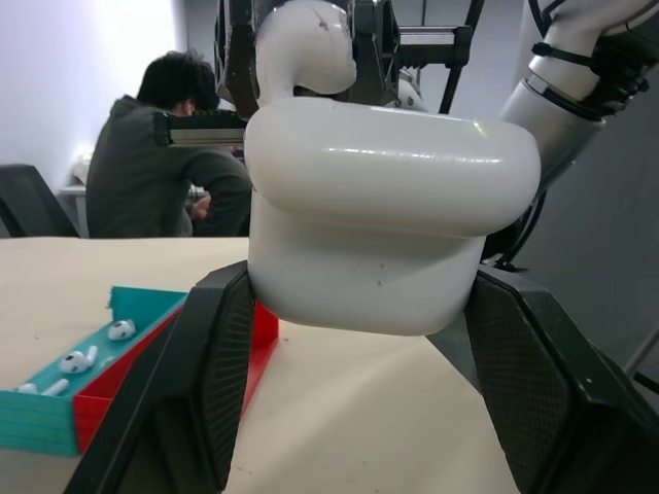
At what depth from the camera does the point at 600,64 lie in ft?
0.861

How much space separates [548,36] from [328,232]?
29.1cm

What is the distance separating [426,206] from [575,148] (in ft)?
0.981

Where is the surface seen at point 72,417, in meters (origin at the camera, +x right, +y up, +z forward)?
(-0.136, -0.090, 0.212)

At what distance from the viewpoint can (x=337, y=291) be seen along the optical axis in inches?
3.37

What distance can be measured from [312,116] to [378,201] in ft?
0.062

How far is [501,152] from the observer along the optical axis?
7.0 cm

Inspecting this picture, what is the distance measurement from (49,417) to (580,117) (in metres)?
0.387

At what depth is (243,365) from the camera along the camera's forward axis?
82mm

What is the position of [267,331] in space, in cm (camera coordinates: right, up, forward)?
(-5.3, -7.4, 35.6)

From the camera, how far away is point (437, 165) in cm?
6.9

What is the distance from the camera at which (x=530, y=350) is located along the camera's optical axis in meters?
0.066

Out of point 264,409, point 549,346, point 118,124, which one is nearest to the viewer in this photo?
point 549,346

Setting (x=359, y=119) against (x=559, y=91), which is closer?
(x=359, y=119)

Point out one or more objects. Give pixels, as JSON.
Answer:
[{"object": "seated person", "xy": [155, 153]}]

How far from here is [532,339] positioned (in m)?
0.065

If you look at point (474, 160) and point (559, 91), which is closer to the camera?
point (474, 160)

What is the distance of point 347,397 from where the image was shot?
0.963ft
